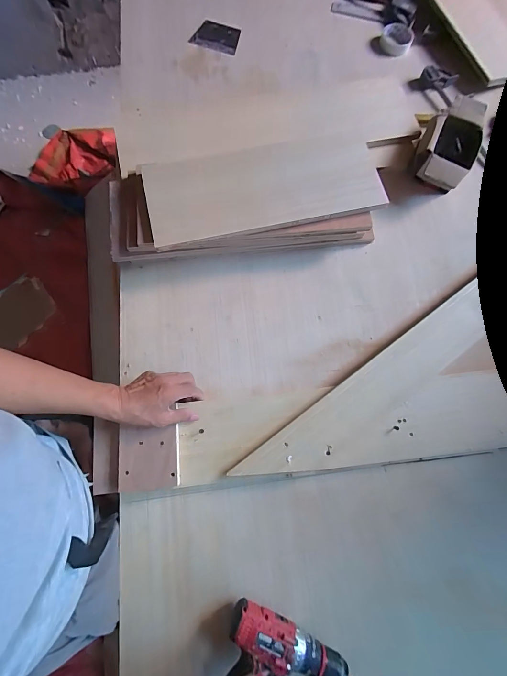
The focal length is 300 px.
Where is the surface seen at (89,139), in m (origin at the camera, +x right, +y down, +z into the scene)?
(-0.850, -1.026, 1.572)

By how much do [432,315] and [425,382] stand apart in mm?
136

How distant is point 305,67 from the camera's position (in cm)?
78.5

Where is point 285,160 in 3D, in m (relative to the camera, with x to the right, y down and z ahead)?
(0.065, -0.364, 0.623)

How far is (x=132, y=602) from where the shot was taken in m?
0.521

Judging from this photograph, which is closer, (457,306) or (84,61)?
(457,306)

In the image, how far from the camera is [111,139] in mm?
1519

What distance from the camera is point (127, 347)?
2.084 feet

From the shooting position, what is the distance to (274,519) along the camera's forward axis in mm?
560

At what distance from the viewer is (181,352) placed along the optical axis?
648 mm

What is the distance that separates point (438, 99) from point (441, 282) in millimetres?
505

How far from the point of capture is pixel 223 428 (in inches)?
22.59

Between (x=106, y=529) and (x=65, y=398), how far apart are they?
0.759 feet

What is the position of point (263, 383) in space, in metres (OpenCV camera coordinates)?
(0.020, 0.090, 0.605)

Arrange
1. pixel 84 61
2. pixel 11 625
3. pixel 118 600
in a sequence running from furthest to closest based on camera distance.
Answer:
pixel 84 61 > pixel 118 600 > pixel 11 625

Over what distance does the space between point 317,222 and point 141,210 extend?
0.361 metres

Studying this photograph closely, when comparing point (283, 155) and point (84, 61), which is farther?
point (84, 61)

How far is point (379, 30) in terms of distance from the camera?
815 mm

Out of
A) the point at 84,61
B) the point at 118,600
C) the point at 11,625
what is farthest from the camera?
the point at 84,61

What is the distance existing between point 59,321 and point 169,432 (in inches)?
53.77

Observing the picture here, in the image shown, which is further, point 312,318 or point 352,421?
point 312,318

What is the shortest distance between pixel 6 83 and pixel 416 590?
8.786 ft

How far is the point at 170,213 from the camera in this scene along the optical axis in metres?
0.612
